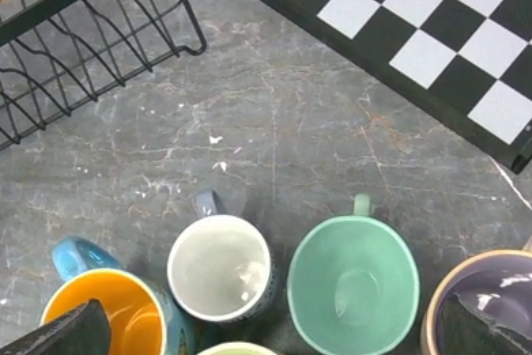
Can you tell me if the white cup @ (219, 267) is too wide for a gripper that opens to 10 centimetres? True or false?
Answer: false
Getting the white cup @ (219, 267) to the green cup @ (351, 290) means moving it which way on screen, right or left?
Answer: right
